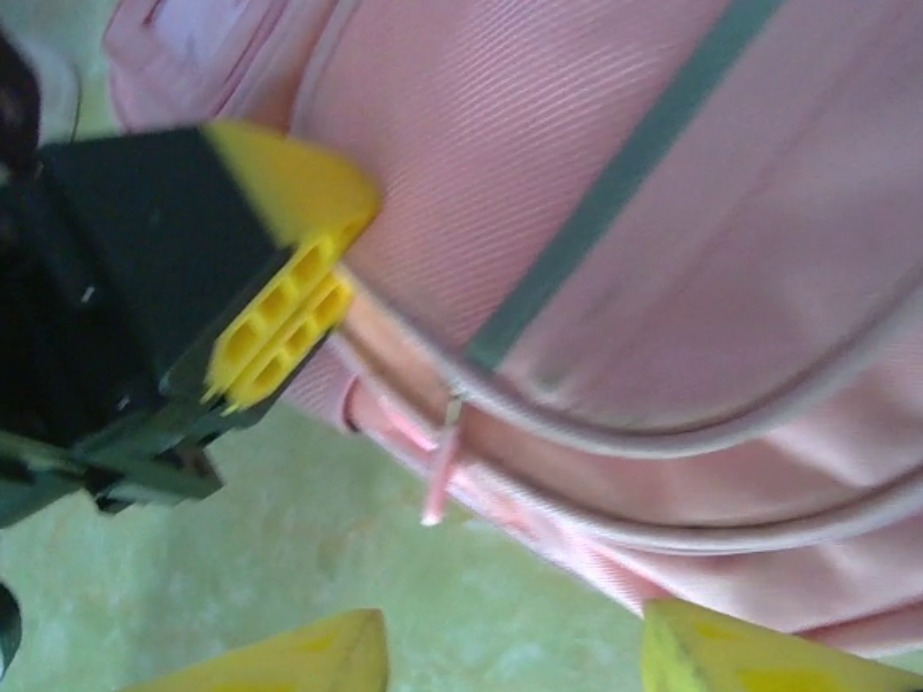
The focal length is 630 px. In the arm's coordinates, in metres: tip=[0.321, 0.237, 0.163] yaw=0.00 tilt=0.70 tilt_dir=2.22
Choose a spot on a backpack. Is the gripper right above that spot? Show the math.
Backpack: pixel (681, 270)
Going straight down, the gripper lands at: (632, 566)
Gap right in the picture ≈ 0.020 m
Gap up in the picture ≈ 0.062 m
Picture right, in the arm's axes = (cos(yaw), sin(yaw)) = (cos(0.00), sin(0.00)) = (1.000, 0.000)
Picture up, in the arm's axes = (-sin(yaw), cos(yaw)) = (0.000, 1.000)
Move = gap right · picture right + gap up · picture up = 0.020 · (1.000, 0.000) + 0.062 · (0.000, 1.000) = (0.020, 0.062) m
New position = tip + move = (0.321, 0.237) + (0.020, 0.062) = (0.341, 0.299) m
Length of the move = √(0.020² + 0.062²) = 0.065 m
Lined up (within 0.02 m)? 0.065 ≥ 0.02, so no
